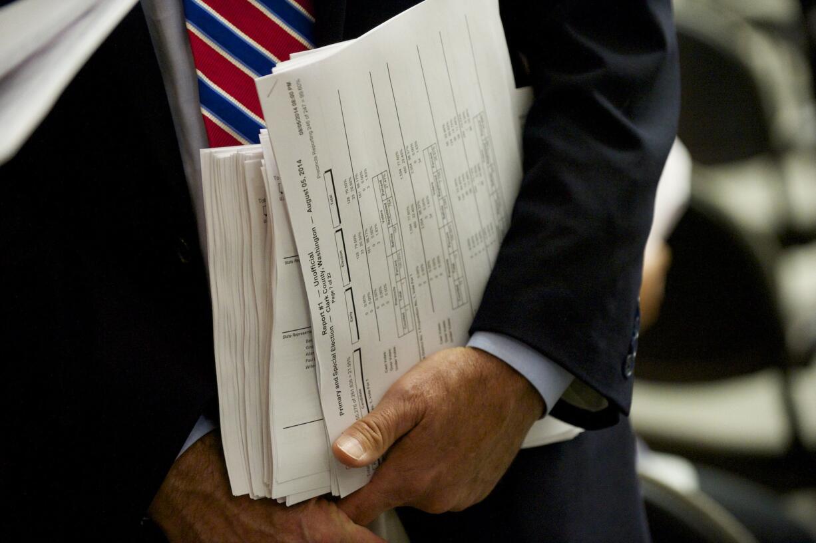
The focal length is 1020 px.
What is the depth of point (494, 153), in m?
0.71
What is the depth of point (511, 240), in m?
0.71
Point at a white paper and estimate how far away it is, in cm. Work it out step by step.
Pixel: (293, 361)
Edge pixels: (263, 134), (303, 491)
Span in the image = sqrt((303 - 263)^2 + (491 - 134)^2) = 359 px
Real span: about 21.9 cm
Depth = focal length * real span / span in the image = 1020 * 21.9 / 359 = 62.2 cm
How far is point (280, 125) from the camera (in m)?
0.58
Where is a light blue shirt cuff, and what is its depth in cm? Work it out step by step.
Pixel: (526, 364)
Edge pixels: (476, 332), (565, 390)
Span in the image = sqrt((565 - 476)^2 + (390 - 332)^2) = 106 px
Real span: about 7.1 cm
Depth = focal length * real span / span in the image = 1020 * 7.1 / 106 = 68.3 cm
